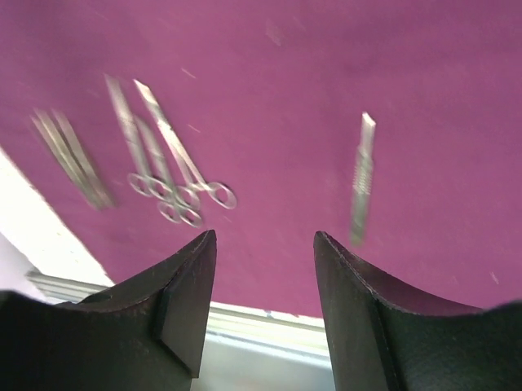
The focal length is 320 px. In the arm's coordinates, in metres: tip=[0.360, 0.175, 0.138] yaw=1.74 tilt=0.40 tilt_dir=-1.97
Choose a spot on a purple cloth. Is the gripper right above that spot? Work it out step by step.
Purple cloth: pixel (274, 79)
Going straight down, the gripper lands at: (321, 126)
Offset right in the picture ≈ -0.038 m
Offset up in the picture ≈ 0.031 m
Picture right, in the arm's axes = (cos(yaw), sin(yaw)) = (cos(1.74), sin(1.74)) = (-0.168, 0.986)
Picture up, in the arm's axes = (-sin(yaw), cos(yaw)) = (-0.986, -0.168)
Move = offset right * picture right + offset up * picture up = -0.038 * (-0.168, 0.986) + 0.031 * (-0.986, -0.168) = (-0.024, -0.043) m
Goal = tip + move = (0.360, 0.175) + (-0.024, -0.043) = (0.336, 0.132) m
Distance to move = sqrt((-0.024)^2 + (-0.043)^2) = 0.049 m
Lined up (within 0.02 m)? 0.049 >= 0.02, so no
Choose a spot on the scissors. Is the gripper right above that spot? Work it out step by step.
Scissors: pixel (183, 160)
Going straight down, the gripper lands at: (321, 126)
Offset right in the picture ≈ -0.133 m
Offset up in the picture ≈ -0.058 m
Picture right, in the arm's axes = (cos(yaw), sin(yaw)) = (cos(1.74), sin(1.74)) = (-0.168, 0.986)
Picture up, in the arm's axes = (-sin(yaw), cos(yaw)) = (-0.986, -0.168)
Move = offset right * picture right + offset up * picture up = -0.133 * (-0.168, 0.986) + (-0.058) * (-0.986, -0.168) = (0.080, -0.121) m
Goal = tip + move = (0.360, 0.175) + (0.080, -0.121) = (0.440, 0.054) m
Distance to move = sqrt(0.080^2 + (-0.121)^2) = 0.145 m
Lined up (within 0.02 m)? 0.145 >= 0.02, so no
